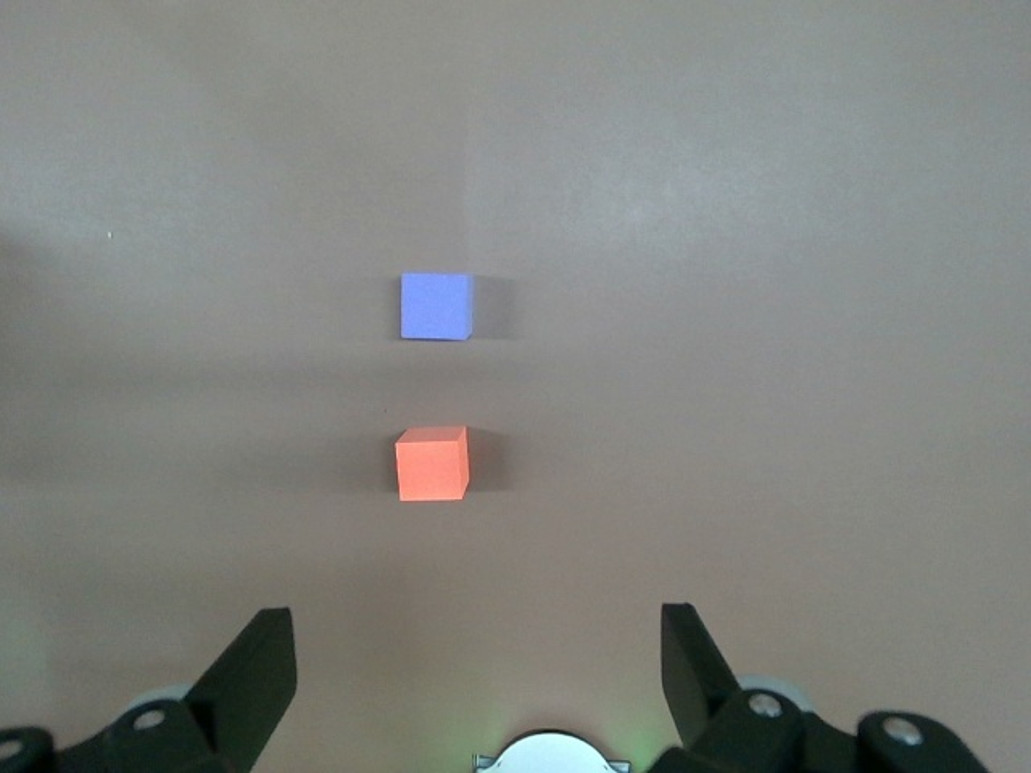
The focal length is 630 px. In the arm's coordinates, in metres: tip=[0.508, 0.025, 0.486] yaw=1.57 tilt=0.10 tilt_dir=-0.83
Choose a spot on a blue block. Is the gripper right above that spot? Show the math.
Blue block: pixel (435, 298)
Going straight down, the gripper lands at: (539, 360)
Offset right in the picture ≈ -0.093 m
Offset up in the picture ≈ 0.066 m
Picture right, in the arm's axes = (cos(yaw), sin(yaw)) = (cos(1.57), sin(1.57)) = (0.001, 1.000)
Picture up, in the arm's axes = (-sin(yaw), cos(yaw)) = (-1.000, 0.001)
Move = offset right * picture right + offset up * picture up = -0.093 * (0.001, 1.000) + 0.066 * (-1.000, 0.001) = (-0.066, -0.093) m
Target = tip + move = (0.508, 0.025) + (-0.066, -0.093) = (0.442, -0.068) m
Length of the move = sqrt((-0.066)^2 + (-0.093)^2) = 0.114 m
Lined up (within 0.02 m)? 0.114 >= 0.02, so no
